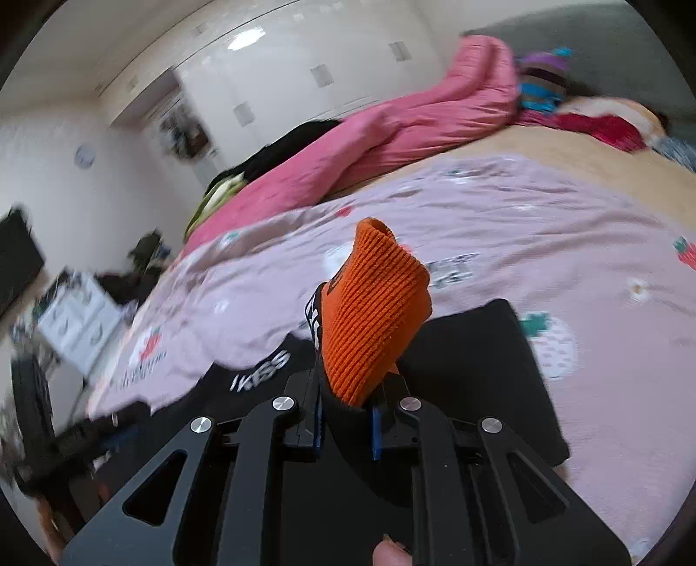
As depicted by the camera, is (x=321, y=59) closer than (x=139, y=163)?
Yes

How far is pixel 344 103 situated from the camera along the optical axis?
6.716ft

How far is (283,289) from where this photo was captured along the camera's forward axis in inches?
17.84

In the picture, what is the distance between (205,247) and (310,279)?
362mm

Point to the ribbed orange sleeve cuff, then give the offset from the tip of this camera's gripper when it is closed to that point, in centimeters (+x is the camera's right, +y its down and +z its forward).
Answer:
[373, 314], offset (0.8, -2.8, -4.6)

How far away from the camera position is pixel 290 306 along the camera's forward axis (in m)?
0.409

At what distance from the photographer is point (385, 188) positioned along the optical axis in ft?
2.114

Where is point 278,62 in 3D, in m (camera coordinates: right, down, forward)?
(-0.612, -2.012, 1.724)

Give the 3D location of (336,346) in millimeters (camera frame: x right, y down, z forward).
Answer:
(-3, 20, 87)

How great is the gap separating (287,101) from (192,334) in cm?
235.0

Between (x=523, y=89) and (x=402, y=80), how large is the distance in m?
1.655

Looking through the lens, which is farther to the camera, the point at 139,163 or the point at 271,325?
the point at 139,163

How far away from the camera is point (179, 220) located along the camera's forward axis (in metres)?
2.685

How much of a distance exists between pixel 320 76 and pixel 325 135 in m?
1.776

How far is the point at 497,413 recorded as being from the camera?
0.533 feet

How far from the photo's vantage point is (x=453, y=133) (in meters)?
0.751

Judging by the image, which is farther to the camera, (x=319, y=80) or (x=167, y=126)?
(x=167, y=126)

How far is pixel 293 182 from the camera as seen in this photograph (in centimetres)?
70.8
